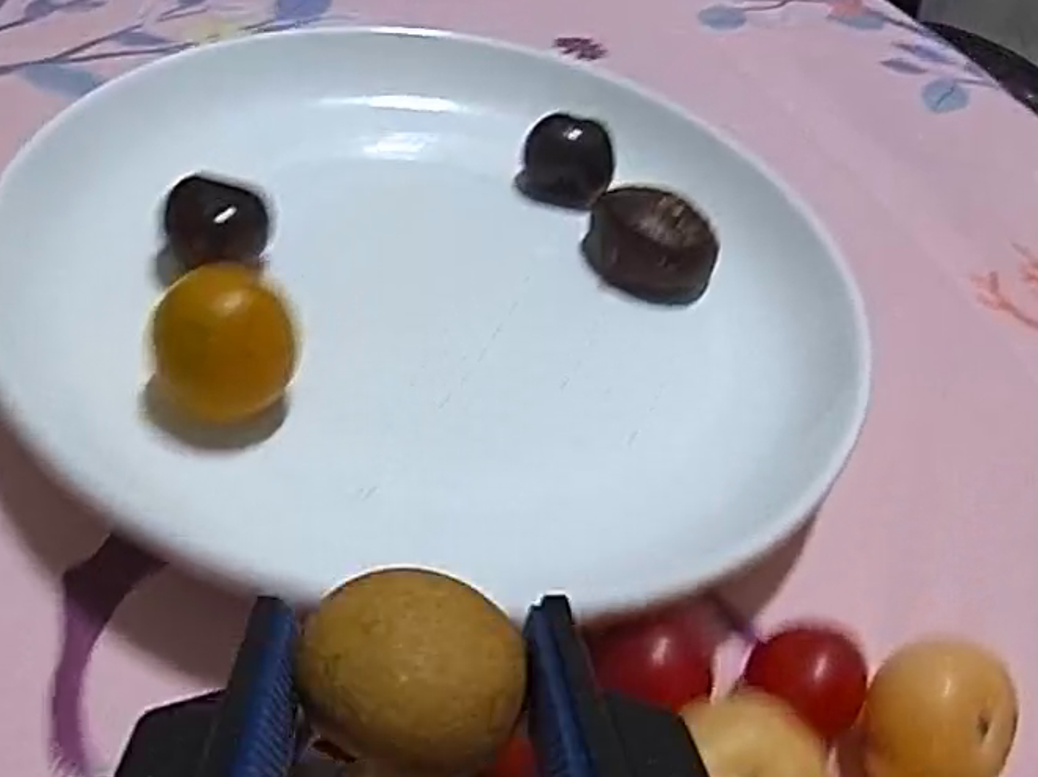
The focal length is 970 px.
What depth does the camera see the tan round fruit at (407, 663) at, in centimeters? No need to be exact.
11 centimeters.
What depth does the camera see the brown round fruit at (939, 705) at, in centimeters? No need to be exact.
18 centimeters.
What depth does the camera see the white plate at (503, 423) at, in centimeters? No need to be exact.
26 centimeters.
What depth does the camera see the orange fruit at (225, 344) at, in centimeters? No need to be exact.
23 centimeters.
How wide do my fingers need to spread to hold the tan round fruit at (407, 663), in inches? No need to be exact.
1 inch.
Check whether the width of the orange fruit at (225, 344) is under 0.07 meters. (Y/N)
Y.
